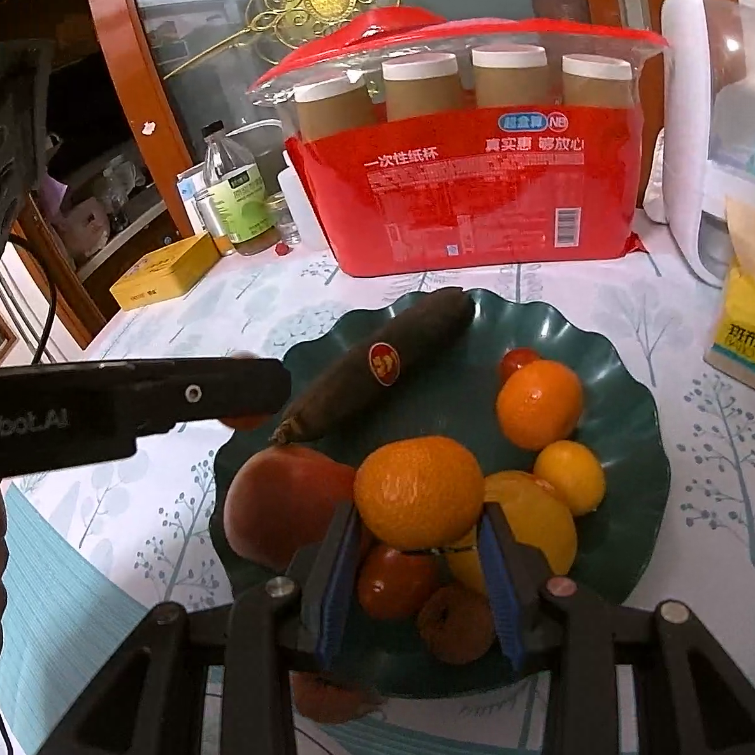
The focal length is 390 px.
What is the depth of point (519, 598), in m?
0.07
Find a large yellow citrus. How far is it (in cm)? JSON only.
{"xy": [417, 491], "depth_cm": 10.3}
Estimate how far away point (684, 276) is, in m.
0.27
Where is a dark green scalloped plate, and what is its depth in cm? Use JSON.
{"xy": [449, 399], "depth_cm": 22.7}
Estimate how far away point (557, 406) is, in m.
0.17
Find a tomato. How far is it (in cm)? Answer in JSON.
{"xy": [396, 583], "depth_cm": 14.3}
